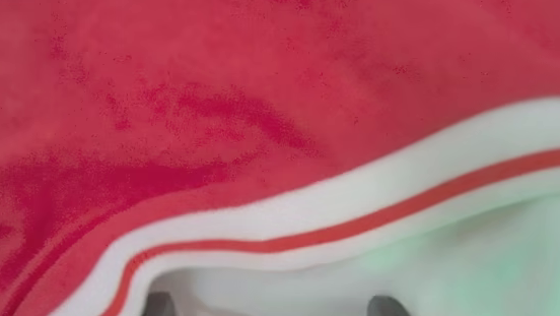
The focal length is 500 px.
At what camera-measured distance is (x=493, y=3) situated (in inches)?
5.26

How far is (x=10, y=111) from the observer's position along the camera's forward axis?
0.119 m

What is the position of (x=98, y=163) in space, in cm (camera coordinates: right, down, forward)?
(-4.2, 0.1, 11.5)

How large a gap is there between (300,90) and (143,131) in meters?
0.040

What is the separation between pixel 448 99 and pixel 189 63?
6.3 cm

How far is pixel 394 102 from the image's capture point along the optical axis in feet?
0.404

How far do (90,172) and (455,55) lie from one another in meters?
0.090

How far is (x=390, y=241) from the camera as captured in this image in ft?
0.348

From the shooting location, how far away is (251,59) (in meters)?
0.125

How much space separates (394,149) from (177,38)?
2.38 inches

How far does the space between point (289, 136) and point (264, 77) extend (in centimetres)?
1.5

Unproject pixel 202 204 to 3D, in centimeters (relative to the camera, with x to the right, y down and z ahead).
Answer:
(-1.7, 1.0, 11.0)

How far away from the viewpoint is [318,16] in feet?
0.411

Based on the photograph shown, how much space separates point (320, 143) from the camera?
12.3 centimetres

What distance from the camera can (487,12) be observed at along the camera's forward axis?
0.431ft

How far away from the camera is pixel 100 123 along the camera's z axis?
12.2cm

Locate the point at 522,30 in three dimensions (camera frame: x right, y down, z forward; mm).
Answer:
(60, -31, 131)
